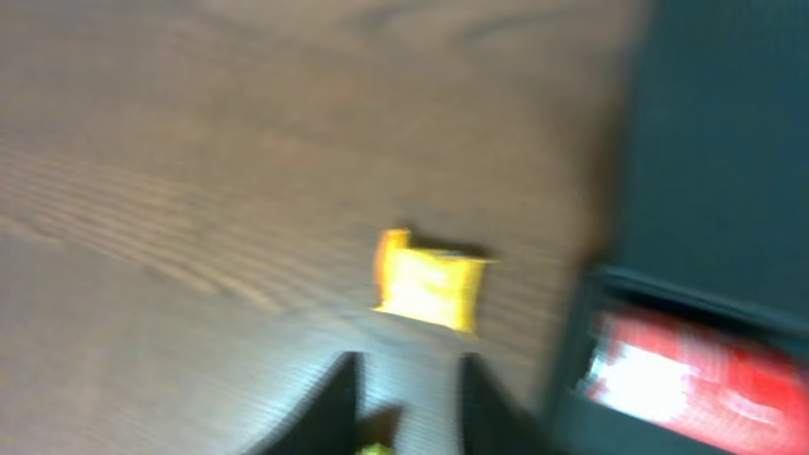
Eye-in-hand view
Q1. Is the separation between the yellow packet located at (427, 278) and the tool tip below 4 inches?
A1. No.

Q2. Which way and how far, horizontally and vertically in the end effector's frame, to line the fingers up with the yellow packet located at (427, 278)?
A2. 0.6 inches to the right, 3.5 inches down.

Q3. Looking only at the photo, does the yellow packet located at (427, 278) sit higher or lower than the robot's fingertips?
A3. Higher.

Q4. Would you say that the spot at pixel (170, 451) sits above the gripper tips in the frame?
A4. No.

